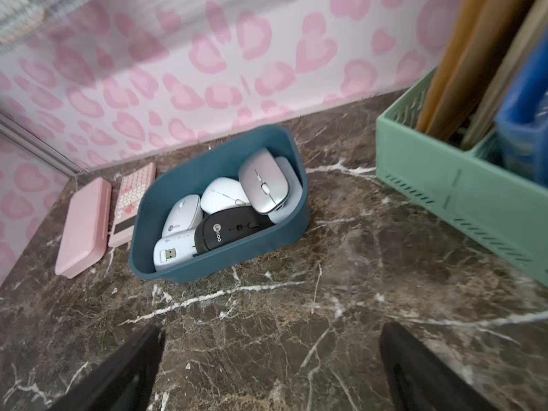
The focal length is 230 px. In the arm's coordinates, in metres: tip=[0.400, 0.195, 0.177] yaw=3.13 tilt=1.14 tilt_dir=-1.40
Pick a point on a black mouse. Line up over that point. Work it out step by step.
Black mouse: pixel (229, 227)
Where the gripper would land: (334, 368)
Error right in the picture ≈ -0.096 m
Error up in the picture ≈ 0.134 m
Picture right, in the arm's axes = (cos(yaw), sin(yaw)) = (cos(3.13), sin(3.13)) = (-1.000, 0.012)
Picture up, in the arm's axes = (-sin(yaw), cos(yaw)) = (-0.012, -1.000)
Move = error right × picture right + error up × picture up = -0.096 × (-1.000, 0.012) + 0.134 × (-0.012, -1.000) = (0.094, -0.135) m
Target = tip + move = (0.400, 0.195) + (0.094, -0.135) = (0.494, 0.060) m
Length of the move = √(0.094² + (-0.135)²) = 0.165 m
Lined up before moving (within 0.02 m)? 0.165 ≥ 0.02, so no
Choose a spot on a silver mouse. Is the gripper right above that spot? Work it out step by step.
Silver mouse: pixel (263, 182)
Where the gripper would land: (334, 368)
Error right in the picture ≈ -0.049 m
Error up in the picture ≈ 0.184 m
Picture right, in the arm's axes = (cos(yaw), sin(yaw)) = (cos(3.13), sin(3.13)) = (-1.000, 0.012)
Picture up, in the arm's axes = (-sin(yaw), cos(yaw)) = (-0.012, -1.000)
Move = error right × picture right + error up × picture up = -0.049 × (-1.000, 0.012) + 0.184 × (-0.012, -1.000) = (0.047, -0.185) m
Target = tip + move = (0.400, 0.195) + (0.047, -0.185) = (0.447, 0.010) m
Length of the move = √(0.047² + (-0.185)²) = 0.191 m
Lined up (within 0.02 m)? 0.191 ≥ 0.02, so no
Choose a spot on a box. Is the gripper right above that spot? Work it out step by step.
Box: pixel (226, 256)
Where the gripper would land: (334, 368)
Error right in the picture ≈ -0.098 m
Error up in the picture ≈ 0.100 m
Picture right, in the arm's axes = (cos(yaw), sin(yaw)) = (cos(3.13), sin(3.13)) = (-1.000, 0.012)
Picture up, in the arm's axes = (-sin(yaw), cos(yaw)) = (-0.012, -1.000)
Move = error right × picture right + error up × picture up = -0.098 × (-1.000, 0.012) + 0.100 × (-0.012, -1.000) = (0.097, -0.101) m
Target = tip + move = (0.400, 0.195) + (0.097, -0.101) = (0.497, 0.094) m
Length of the move = √(0.097² + (-0.101)²) = 0.140 m
Lined up (within 0.02 m)? 0.140 ≥ 0.02, so no
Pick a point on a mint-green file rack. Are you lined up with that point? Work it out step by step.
Mint-green file rack: pixel (457, 199)
Where the gripper would land: (334, 368)
Error right in the picture ≈ 0.136 m
Error up in the picture ≈ 0.115 m
Picture right, in the arm's axes = (cos(yaw), sin(yaw)) = (cos(3.13), sin(3.13)) = (-1.000, 0.012)
Picture up, in the arm's axes = (-sin(yaw), cos(yaw)) = (-0.012, -1.000)
Move = error right × picture right + error up × picture up = 0.136 × (-1.000, 0.012) + 0.115 × (-0.012, -1.000) = (-0.137, -0.113) m
Target = tip + move = (0.400, 0.195) + (-0.137, -0.113) = (0.263, 0.082) m
Length of the move = √((-0.137)² + (-0.113)²) = 0.178 m
Lined up (within 0.02 m)? 0.178 ≥ 0.02, so no
